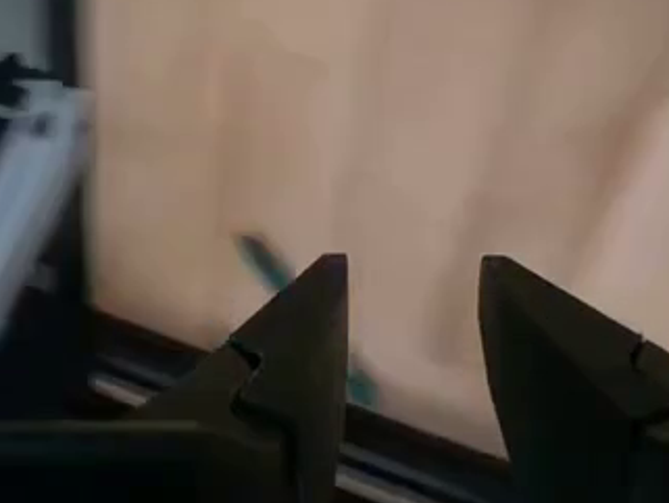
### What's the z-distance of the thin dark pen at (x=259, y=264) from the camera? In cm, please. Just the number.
26.5

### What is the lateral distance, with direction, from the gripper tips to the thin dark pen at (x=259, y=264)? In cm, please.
4.9 to the left

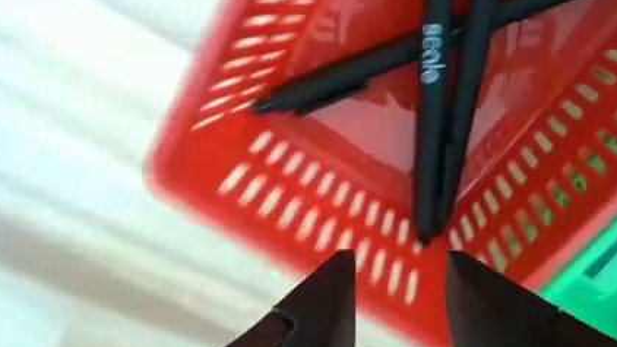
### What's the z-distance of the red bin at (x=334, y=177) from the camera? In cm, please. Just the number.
18.1

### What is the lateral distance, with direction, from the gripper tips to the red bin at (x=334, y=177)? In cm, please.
2.1 to the left

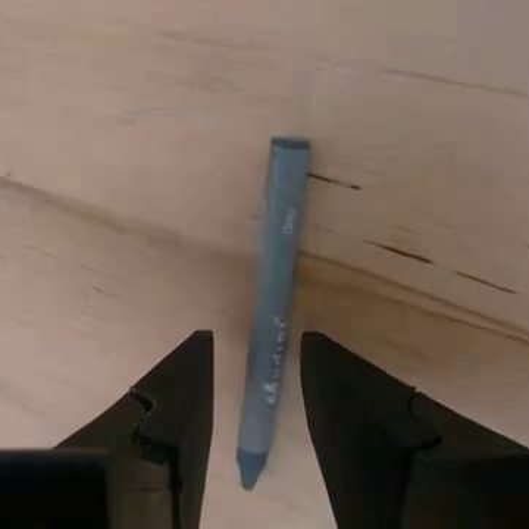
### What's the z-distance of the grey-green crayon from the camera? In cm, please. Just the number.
10.5

